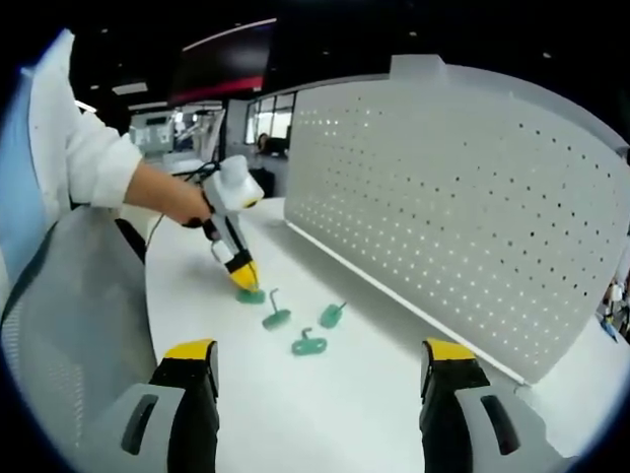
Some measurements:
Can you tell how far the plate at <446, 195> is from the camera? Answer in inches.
Approx. 10.2 in.

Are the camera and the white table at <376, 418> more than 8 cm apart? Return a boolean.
True

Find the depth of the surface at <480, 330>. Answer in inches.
Approx. 9.1 in.

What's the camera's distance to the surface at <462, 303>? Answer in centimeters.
Approx. 25.8 cm.

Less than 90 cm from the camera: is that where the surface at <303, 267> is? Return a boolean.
True

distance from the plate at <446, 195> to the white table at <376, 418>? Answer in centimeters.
Approx. 29.7 cm.

